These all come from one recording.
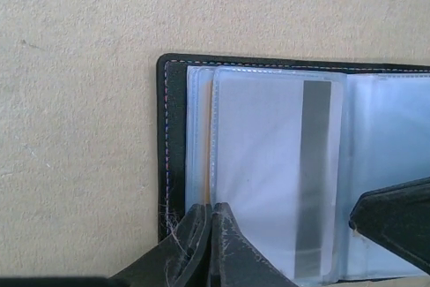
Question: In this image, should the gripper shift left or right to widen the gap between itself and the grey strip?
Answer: Left

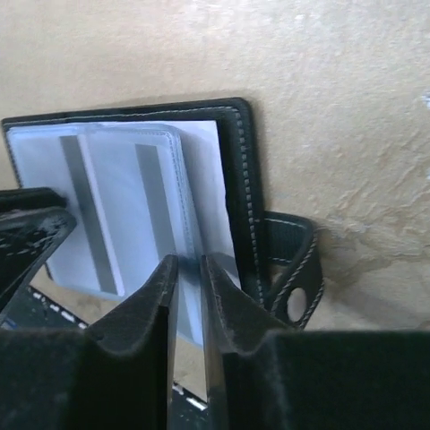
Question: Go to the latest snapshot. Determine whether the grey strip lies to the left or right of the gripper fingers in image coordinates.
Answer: Left

